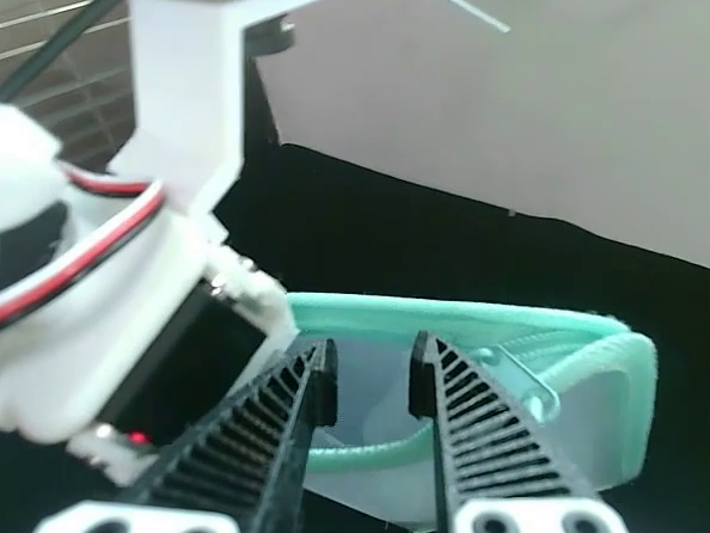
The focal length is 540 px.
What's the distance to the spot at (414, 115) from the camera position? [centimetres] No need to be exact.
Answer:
Close to 76 centimetres.
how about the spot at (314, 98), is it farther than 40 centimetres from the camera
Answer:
Yes.
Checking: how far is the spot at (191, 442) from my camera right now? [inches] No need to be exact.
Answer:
That's 4 inches.
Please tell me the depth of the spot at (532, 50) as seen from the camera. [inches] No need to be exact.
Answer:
Somewhere near 23 inches.
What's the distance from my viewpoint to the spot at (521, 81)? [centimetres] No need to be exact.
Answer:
About 62 centimetres from the camera.
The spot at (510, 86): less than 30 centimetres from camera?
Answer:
No.
